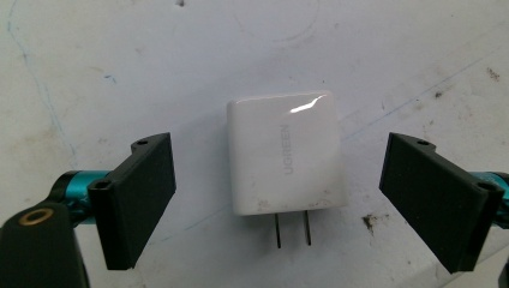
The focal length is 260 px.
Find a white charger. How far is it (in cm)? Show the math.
Position in the image: (283, 129)
Opposite edges: (230, 175), (341, 165)
Size in pixels = √((341 − 230)² + (175 − 165)²) = 111 px
True size ≈ 4.5 cm
Distance from the camera = focal length × true size ÷ size in pixels = 260 × 4.5 ÷ 111 = 10.5 cm
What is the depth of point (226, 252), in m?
0.124
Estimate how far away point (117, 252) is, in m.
0.070
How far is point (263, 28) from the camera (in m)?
0.144
